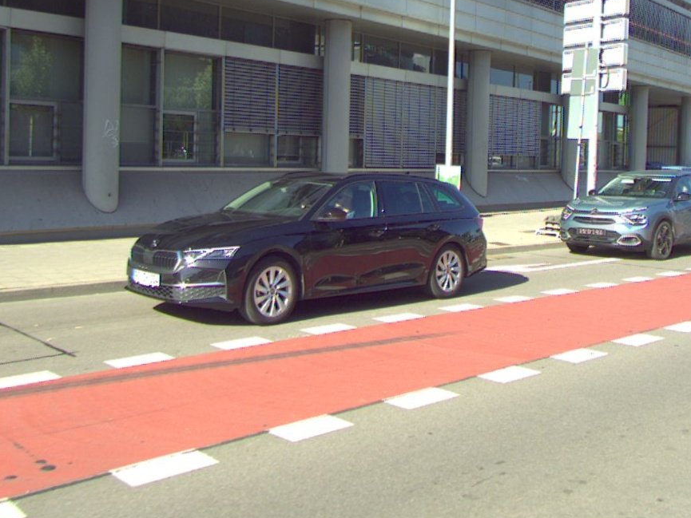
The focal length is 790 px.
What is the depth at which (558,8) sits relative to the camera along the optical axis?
23.3 meters

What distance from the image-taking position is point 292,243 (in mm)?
7643

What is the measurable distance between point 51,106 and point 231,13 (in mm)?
4348

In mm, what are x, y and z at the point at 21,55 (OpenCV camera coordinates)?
(-5383, -3235, 12591)

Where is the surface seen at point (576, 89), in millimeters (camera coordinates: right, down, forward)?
(5018, -3564, 17327)

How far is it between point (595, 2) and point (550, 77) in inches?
292

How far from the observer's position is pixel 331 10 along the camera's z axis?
16692mm

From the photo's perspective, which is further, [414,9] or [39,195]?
[414,9]

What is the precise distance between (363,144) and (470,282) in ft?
29.9

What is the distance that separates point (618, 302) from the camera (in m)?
9.36

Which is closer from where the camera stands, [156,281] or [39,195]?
[156,281]

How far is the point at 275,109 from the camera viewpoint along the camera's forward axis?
16698 mm

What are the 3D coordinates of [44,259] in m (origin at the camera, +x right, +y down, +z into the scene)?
(-3.98, 0.01, 10.29)

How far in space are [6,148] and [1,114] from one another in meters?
0.54

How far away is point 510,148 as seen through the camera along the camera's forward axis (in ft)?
79.3

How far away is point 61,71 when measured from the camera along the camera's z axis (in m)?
13.2

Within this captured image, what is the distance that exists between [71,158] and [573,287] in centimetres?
840

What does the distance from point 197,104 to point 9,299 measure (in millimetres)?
7802

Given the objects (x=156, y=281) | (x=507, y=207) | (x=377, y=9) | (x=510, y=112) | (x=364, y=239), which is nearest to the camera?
(x=156, y=281)

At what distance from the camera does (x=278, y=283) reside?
25.2 ft

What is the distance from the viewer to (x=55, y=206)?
12.4 metres

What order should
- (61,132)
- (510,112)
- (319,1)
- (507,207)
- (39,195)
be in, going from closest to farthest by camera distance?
(39,195), (61,132), (319,1), (507,207), (510,112)

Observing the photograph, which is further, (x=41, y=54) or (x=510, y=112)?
(x=510, y=112)
